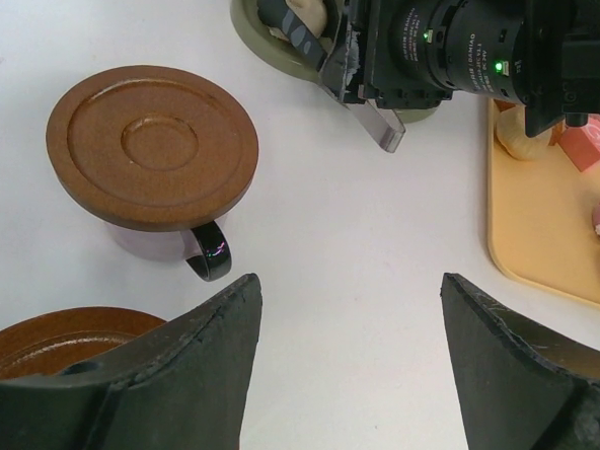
Query: Would a 9.9 centimetres forward shift leave the gripper's fingertips beyond the orange-yellow tray at [548, 251]?
Result: no
Query: Would the orange-yellow tray at [548, 251] be to the left of the fingers in this picture?
Result: no
